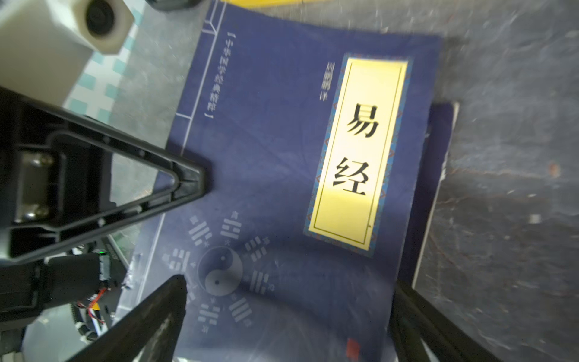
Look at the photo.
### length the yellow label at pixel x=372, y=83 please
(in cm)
9.1

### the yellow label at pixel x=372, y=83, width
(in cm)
3.0

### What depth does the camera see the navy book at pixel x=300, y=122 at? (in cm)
10.8

